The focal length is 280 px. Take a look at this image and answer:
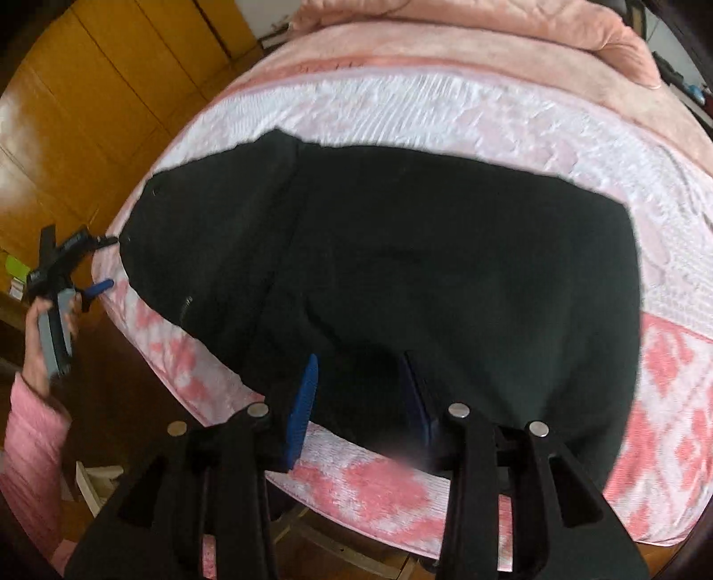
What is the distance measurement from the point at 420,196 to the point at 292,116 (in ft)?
1.00

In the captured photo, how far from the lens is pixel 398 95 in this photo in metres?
0.32

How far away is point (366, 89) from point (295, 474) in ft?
1.60

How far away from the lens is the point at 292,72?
1.542 feet

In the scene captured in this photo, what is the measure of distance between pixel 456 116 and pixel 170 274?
1.267 ft

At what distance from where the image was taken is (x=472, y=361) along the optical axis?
0.489 feet

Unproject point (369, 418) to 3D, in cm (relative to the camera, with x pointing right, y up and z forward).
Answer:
(0.6, -7.9, 15.9)

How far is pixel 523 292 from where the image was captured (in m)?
0.15

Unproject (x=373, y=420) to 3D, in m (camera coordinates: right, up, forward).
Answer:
(0.009, -0.080, 0.158)

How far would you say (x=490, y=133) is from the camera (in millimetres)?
250

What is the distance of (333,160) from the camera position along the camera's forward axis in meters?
0.24

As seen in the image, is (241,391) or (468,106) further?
(468,106)

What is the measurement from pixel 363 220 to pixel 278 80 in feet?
1.75

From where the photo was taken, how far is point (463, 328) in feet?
0.51

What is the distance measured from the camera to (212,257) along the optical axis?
0.24 meters

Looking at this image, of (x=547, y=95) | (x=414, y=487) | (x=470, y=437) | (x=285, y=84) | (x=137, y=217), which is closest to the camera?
(x=470, y=437)

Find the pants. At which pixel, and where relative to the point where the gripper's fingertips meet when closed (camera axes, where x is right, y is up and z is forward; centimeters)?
(379, 268), offset (1.2, 5.3, 5.8)

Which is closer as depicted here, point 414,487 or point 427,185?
point 414,487
